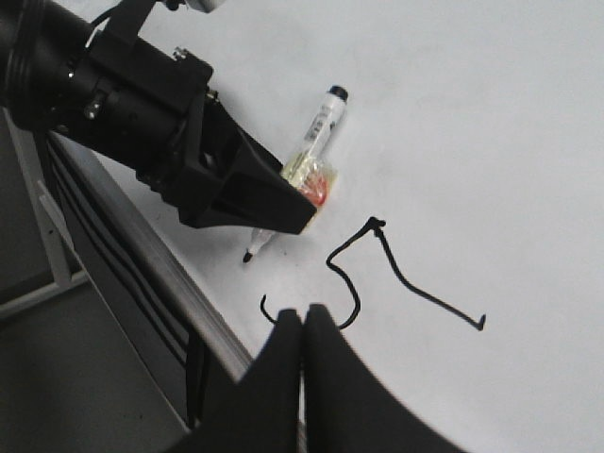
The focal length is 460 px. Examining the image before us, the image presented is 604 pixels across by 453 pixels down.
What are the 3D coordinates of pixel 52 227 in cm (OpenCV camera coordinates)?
(-57.8, 2.6, 106.4)

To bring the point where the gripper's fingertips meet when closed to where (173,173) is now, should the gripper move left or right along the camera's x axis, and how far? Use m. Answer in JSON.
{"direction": "left", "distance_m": 0.063}

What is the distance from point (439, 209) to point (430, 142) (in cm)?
4.2

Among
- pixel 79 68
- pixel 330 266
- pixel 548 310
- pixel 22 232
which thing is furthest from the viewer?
pixel 22 232

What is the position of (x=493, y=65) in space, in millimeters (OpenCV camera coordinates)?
(112, -90, 279)

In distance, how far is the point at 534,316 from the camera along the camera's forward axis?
24.4 cm

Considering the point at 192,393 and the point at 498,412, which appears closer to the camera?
the point at 498,412

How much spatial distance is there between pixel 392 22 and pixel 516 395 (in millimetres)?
242

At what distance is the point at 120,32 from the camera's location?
0.22 metres

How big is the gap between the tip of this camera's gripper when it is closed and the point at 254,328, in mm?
207

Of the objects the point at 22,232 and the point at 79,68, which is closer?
the point at 79,68

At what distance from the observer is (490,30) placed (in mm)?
284

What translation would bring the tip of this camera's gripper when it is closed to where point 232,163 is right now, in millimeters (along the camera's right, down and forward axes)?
(-37, -58, 111)

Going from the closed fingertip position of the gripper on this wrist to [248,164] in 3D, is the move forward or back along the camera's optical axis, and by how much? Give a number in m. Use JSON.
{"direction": "forward", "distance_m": 0.118}

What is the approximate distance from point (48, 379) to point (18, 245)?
0.34m

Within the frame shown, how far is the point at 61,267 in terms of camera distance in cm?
118.1

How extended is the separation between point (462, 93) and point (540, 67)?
0.04m

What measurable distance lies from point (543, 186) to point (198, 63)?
0.20m

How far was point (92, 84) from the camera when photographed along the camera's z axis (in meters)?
0.21

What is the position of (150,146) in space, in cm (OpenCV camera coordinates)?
(-7.8, -3.5, 23.4)

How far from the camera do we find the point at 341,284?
11.61 inches

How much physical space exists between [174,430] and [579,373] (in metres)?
1.06

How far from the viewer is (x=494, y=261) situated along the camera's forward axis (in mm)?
258

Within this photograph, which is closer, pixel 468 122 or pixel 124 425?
pixel 468 122

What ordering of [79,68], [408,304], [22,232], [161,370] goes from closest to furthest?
[79,68], [408,304], [161,370], [22,232]

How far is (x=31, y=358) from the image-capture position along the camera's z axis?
1174 mm

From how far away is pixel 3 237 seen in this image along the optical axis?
1034mm
